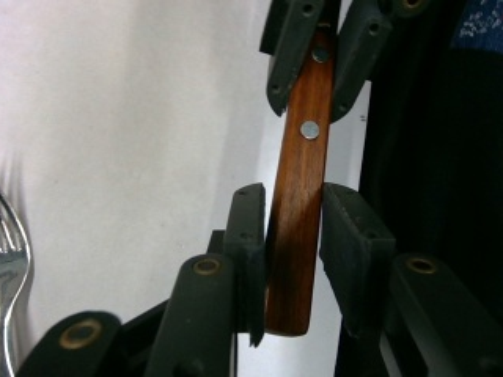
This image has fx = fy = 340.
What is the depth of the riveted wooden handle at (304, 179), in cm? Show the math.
Actual span ≈ 1.2 cm
Edges: (276, 176), (322, 181)
Span in pixels = √((322 − 276)² + (181 − 176)²) = 46 px
Depth = focal length × actual span / span in pixels = 340 × 1.2 / 46 = 8.9 cm
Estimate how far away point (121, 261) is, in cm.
15.9
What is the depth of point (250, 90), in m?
0.164
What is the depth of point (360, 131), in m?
0.160
